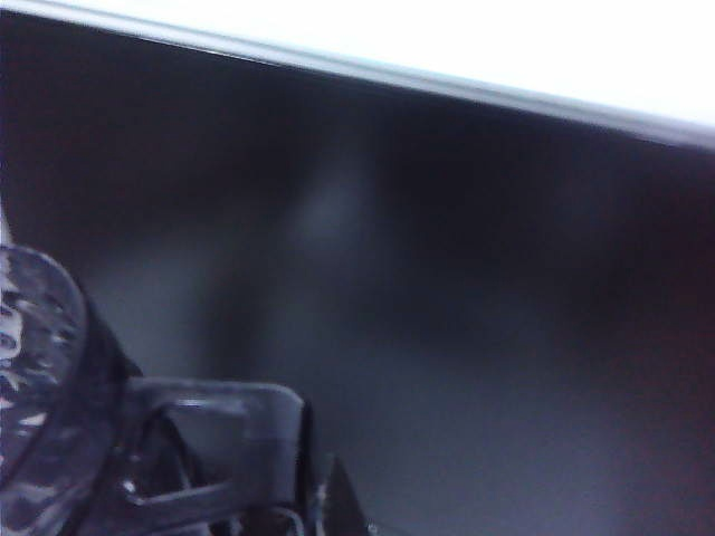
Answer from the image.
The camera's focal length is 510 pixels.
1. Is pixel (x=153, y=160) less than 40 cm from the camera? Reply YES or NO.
YES
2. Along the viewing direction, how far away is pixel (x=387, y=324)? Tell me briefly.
The camera's distance to pixel (x=387, y=324) comes out to 26.3 cm.
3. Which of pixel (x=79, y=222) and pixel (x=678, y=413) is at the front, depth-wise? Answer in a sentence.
From the camera's viewpoint, the closer of pixel (x=79, y=222) and pixel (x=678, y=413) is pixel (x=678, y=413).
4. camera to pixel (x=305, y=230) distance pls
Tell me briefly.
Pixel (x=305, y=230) sits 25.1 cm from the camera.
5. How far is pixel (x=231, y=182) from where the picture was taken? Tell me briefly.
The camera sees pixel (x=231, y=182) at a depth of 25.5 cm.
